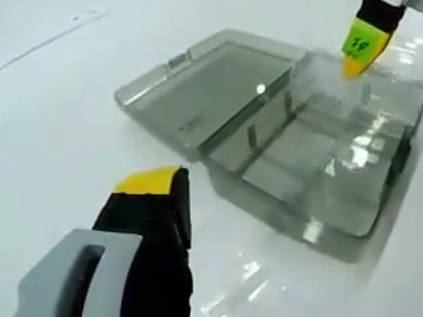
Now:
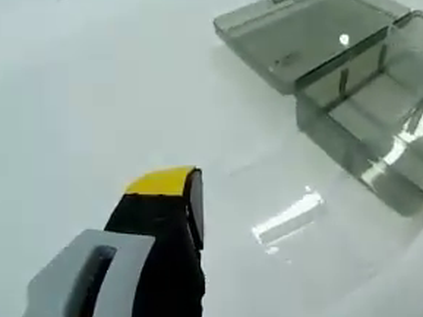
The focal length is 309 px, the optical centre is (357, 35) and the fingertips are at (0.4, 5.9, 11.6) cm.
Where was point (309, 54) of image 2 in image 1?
[211, 116]
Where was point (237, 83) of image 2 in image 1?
[149, 157]
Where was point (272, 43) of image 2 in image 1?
[174, 110]
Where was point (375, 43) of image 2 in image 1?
[277, 91]
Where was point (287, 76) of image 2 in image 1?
[191, 143]
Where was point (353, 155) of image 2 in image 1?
[277, 213]
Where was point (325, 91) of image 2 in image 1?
[234, 152]
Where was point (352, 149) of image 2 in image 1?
[274, 207]
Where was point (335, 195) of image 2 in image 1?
[271, 257]
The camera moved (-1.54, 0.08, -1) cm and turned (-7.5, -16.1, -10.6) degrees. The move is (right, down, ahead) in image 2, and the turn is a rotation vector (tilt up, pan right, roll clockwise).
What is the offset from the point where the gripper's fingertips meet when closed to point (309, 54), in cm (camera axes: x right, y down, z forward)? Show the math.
In image 1: (211, 116)
Lens distortion: too large to triangulate
Estimated depth ≈ 25.4 cm
Right of the camera = (x − centre x) × depth / focal length = (309 − 357) × 25.4 / 309 = -3.9 cm
Down from the camera = (y − centre y) × depth / focal length = (54 − 35) × 25.4 / 309 = 1.6 cm
From the fingertips = (right, down, depth) − fingertips = (-3.9, 1.6, 25.4) − (0.4, 5.9, 11.6) = (-4.3, -4.3, 13.8) cm
Between the fingers? no
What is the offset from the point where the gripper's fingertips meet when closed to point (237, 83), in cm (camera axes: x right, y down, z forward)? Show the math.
In image 1: (149, 157)
Lens distortion: too large to triangulate
Estimated depth ≈ 25.1 cm
Right of the camera ≈ -10.3 cm
Down from the camera ≈ 4.2 cm
From the fingertips = (right, down, depth) − fingertips = (-10.3, 4.2, 25.1) − (0.4, 5.9, 11.6) = (-10.7, -1.7, 13.5) cm
Between the fingers? no
